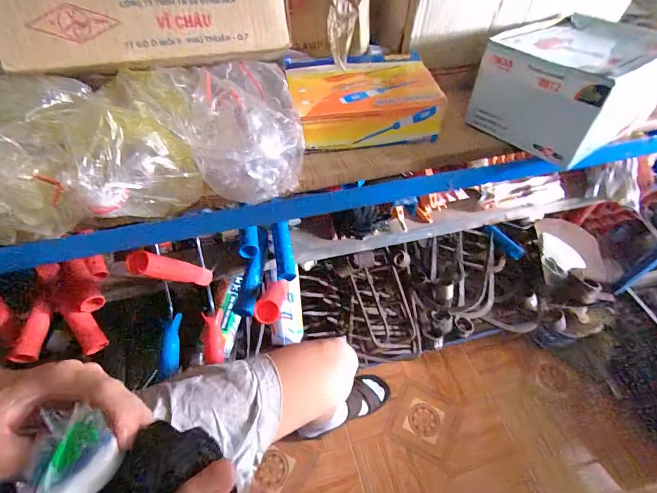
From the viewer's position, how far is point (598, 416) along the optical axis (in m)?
0.924

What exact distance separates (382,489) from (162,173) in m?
0.873

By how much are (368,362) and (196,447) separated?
63.5 cm

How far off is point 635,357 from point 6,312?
1371 millimetres

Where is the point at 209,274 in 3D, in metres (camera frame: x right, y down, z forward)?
(-0.193, 0.046, 0.568)

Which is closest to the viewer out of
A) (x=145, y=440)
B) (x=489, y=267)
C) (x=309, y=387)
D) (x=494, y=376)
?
(x=145, y=440)

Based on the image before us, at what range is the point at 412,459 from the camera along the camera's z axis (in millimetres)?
875

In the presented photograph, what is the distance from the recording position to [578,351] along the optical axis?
0.993 metres

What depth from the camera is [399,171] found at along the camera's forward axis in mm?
425

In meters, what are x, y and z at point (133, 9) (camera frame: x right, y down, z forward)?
(-0.171, -0.208, 0.305)

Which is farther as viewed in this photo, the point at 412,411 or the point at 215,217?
the point at 412,411

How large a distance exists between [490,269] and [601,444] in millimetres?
538

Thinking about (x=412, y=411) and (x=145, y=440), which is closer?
(x=145, y=440)

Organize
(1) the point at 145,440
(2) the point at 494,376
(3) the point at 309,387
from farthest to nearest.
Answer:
(2) the point at 494,376 > (3) the point at 309,387 > (1) the point at 145,440

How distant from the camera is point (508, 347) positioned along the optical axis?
3.544 ft

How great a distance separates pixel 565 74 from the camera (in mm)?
358

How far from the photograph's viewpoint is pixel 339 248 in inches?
25.67

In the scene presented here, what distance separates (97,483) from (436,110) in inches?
17.93

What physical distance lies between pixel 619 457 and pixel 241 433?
1031 millimetres

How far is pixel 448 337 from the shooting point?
0.875 meters

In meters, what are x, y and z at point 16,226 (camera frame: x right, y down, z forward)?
(-0.257, -0.016, 0.288)

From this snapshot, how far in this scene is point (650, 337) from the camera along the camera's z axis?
2.943ft

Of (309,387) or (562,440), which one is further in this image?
(562,440)
